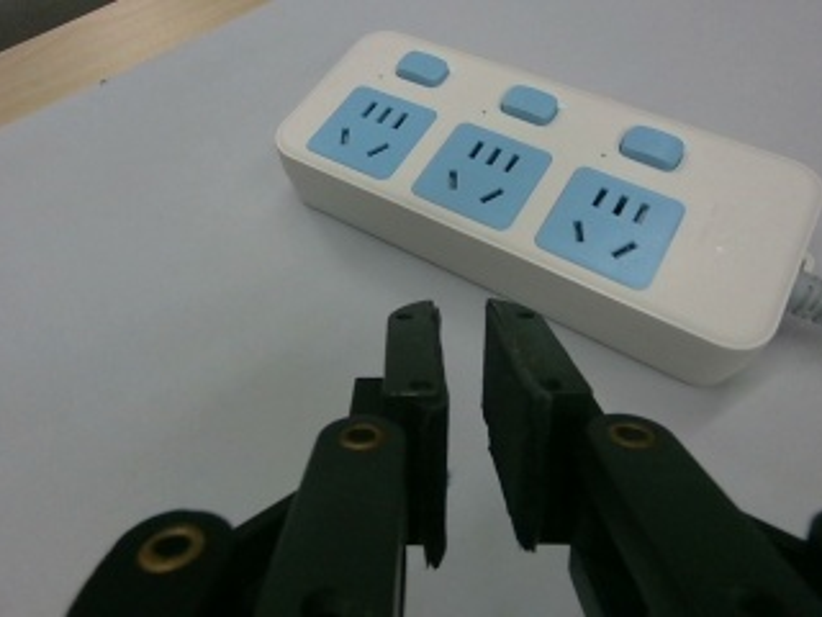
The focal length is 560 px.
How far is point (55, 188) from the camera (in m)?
0.233
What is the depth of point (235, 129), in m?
0.240
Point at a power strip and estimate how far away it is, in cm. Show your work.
Location: (625, 219)
Edge pixels: (299, 106), (790, 290)
Size in pixels = sqrt((790 - 299)^2 + (290 - 106)^2) = 524 px
Actual size ≈ 16.5 cm
Distance from the camera = focal length * actual size / size in pixels = 560 * 16.5 / 524 = 17.6 cm
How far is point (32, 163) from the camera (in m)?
0.243
